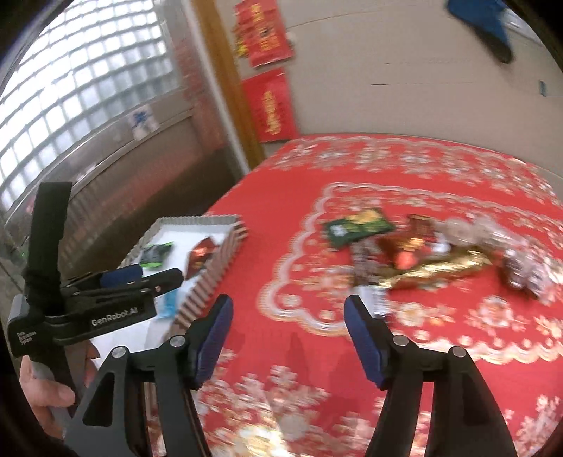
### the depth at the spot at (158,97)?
~43.7 centimetres

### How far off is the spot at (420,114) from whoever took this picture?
~45.4 centimetres

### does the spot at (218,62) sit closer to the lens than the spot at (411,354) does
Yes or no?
no

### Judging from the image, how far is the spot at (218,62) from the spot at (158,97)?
~25.4 centimetres

